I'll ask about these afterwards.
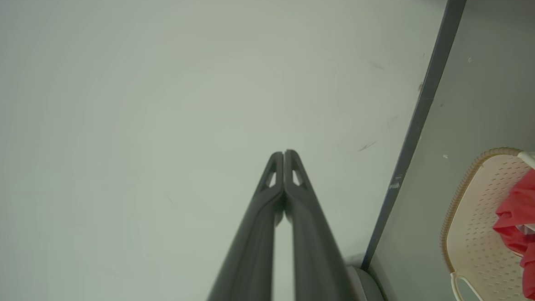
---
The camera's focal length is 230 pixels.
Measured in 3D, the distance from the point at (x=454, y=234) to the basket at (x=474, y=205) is 7.4 centimetres.
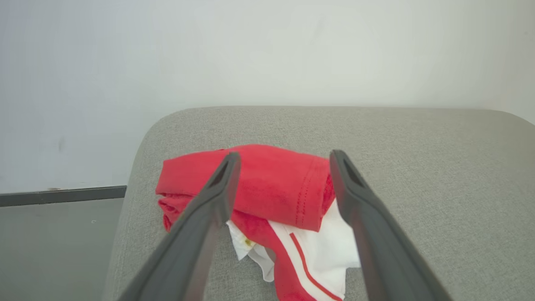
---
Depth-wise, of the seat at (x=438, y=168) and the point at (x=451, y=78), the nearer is the seat at (x=438, y=168).
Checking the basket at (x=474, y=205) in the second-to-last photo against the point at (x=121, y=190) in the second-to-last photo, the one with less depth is the basket at (x=474, y=205) in the second-to-last photo.
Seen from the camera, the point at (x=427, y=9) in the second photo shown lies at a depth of 36.5 centimetres.
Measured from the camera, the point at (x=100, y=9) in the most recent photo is 32.3 centimetres away.
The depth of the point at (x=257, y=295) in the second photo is 15.9 centimetres.
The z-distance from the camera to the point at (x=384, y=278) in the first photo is 102.5 centimetres.
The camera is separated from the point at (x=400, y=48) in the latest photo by 41.6 centimetres.
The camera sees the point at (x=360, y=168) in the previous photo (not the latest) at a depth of 74.4 centimetres.
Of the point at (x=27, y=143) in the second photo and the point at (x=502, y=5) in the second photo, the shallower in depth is the point at (x=502, y=5) in the second photo.
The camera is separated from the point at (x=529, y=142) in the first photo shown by 37.8 centimetres.
